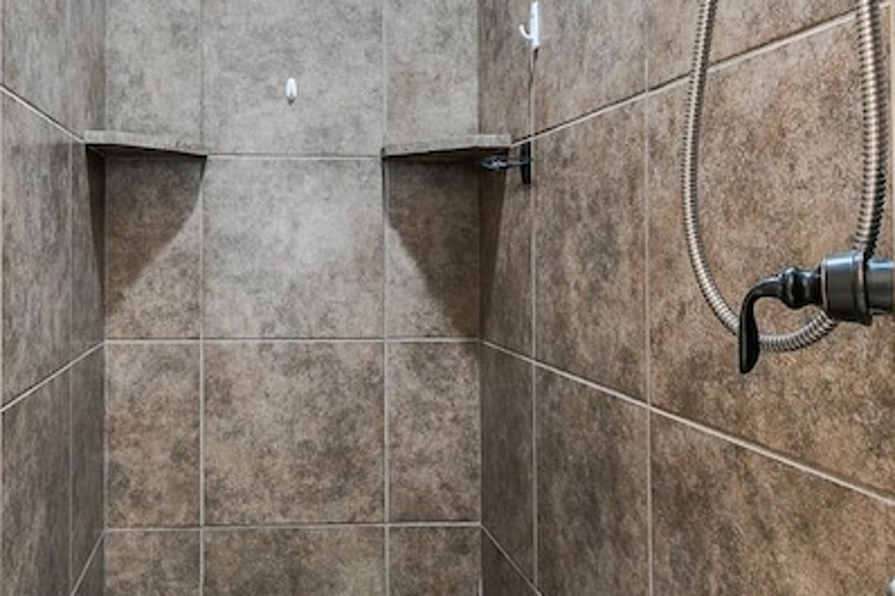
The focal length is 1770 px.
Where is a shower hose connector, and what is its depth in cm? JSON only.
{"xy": [824, 291], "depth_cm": 118.6}
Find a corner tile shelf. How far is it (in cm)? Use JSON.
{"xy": [448, 149], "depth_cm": 271.2}
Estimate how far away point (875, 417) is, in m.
1.43
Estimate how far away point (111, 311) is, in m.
2.97
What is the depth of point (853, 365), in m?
1.46
